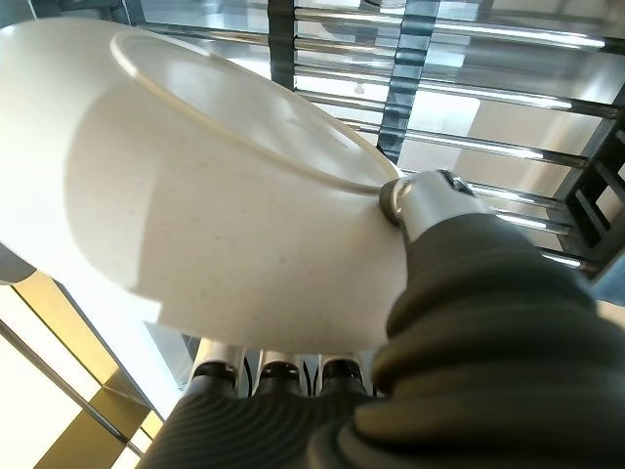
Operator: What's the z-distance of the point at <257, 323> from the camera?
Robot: 7.7 centimetres
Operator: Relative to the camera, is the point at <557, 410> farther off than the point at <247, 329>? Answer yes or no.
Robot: no
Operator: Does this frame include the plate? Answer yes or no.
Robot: yes
